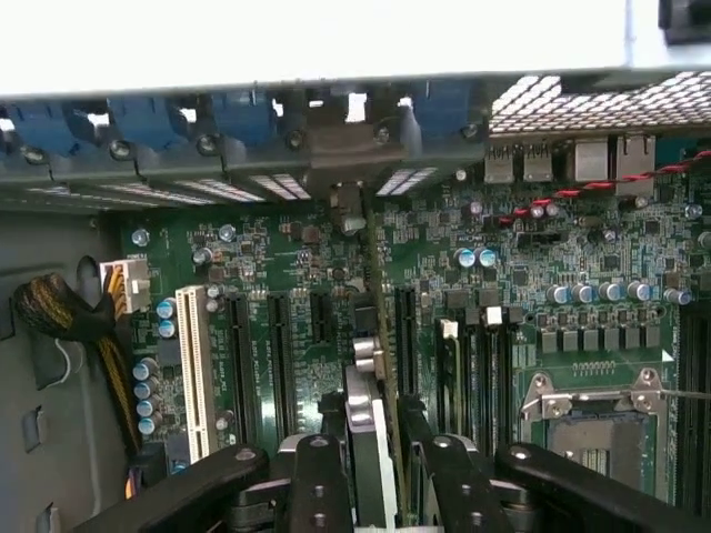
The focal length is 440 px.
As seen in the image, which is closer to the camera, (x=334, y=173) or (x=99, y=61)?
(x=99, y=61)

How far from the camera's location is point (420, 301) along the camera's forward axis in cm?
21.6

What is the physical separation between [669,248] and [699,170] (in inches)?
1.58

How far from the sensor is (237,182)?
12.6 centimetres

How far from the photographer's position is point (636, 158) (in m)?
0.18

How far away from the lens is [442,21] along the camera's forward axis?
2.38 inches

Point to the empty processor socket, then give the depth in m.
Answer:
(594,411), 0.220 m

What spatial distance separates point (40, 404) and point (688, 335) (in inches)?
11.53

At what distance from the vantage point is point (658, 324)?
219 mm

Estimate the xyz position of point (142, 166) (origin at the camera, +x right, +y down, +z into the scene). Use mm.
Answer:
(-50, -25, 102)

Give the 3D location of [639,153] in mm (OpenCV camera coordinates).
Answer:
(120, -50, 183)

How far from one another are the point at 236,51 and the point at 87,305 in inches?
5.80

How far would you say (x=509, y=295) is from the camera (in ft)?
0.71

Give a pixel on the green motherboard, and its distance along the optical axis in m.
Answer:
(278, 255), 0.213 m

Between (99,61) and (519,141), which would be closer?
(99,61)

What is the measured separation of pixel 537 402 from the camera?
0.721ft

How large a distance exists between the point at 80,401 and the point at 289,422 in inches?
3.66

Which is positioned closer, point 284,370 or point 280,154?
point 280,154

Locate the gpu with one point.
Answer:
(369, 439)

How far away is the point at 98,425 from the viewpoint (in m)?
0.20
